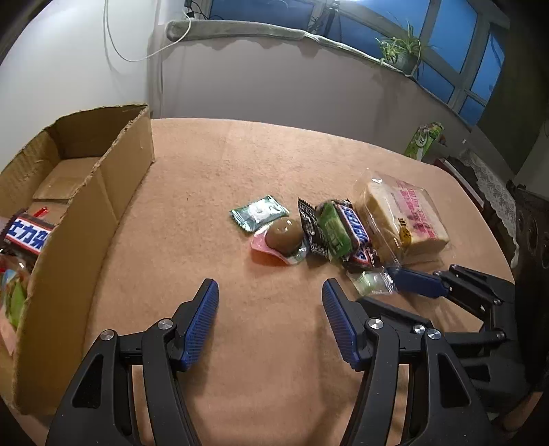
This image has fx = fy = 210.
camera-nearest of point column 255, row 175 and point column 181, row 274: point column 181, row 274
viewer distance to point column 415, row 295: 15.0 centimetres
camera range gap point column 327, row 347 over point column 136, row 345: 5.0 centimetres
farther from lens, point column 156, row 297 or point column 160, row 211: point column 160, row 211
